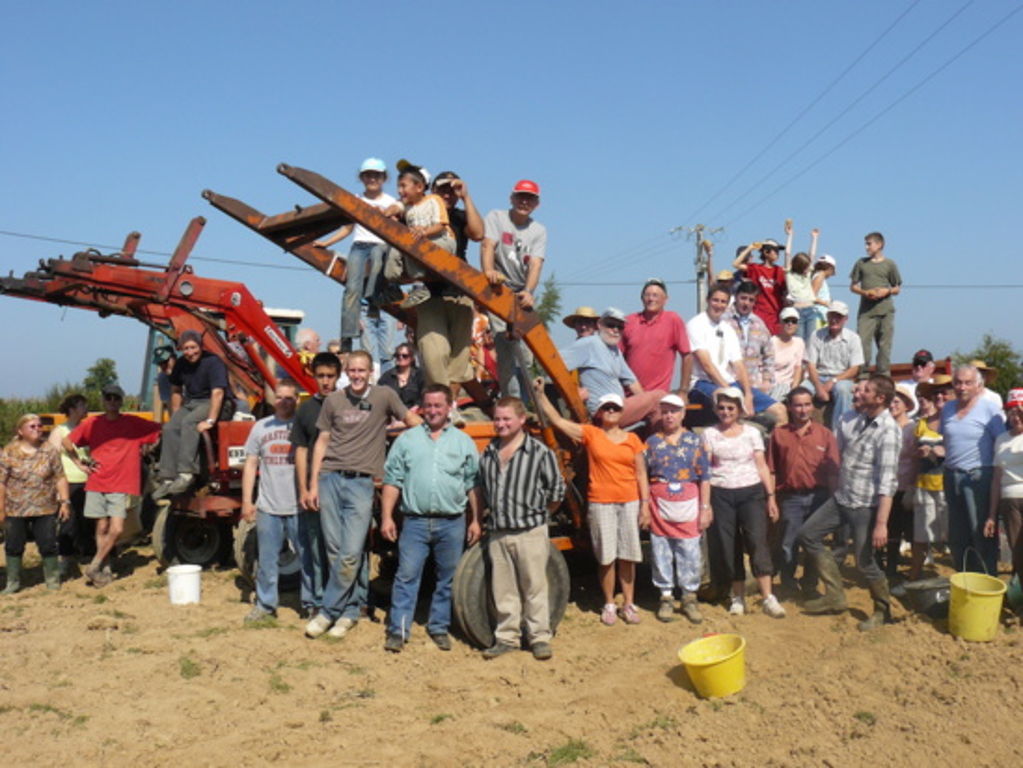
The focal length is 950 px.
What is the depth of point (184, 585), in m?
7.891
